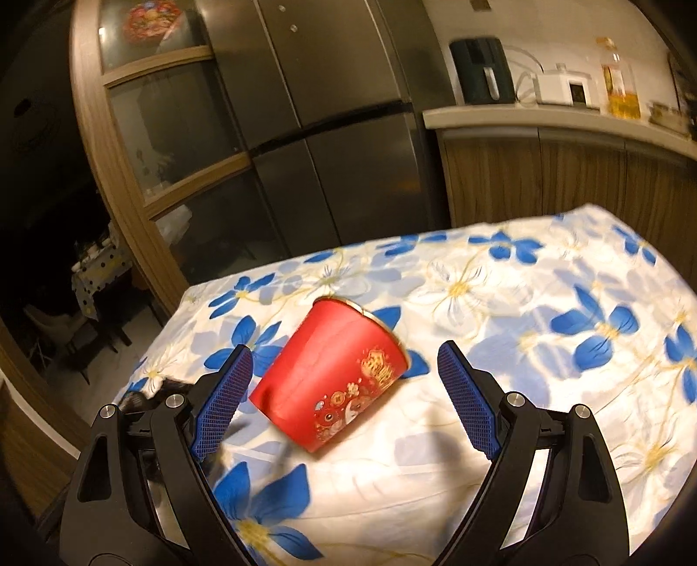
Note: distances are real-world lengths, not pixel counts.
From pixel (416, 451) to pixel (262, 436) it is 107 mm.
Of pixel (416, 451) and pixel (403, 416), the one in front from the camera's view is pixel (416, 451).
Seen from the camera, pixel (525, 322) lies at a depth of 176 mm.
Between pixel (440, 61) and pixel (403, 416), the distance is 1275 mm.
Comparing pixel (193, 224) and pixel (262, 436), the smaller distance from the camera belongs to pixel (262, 436).
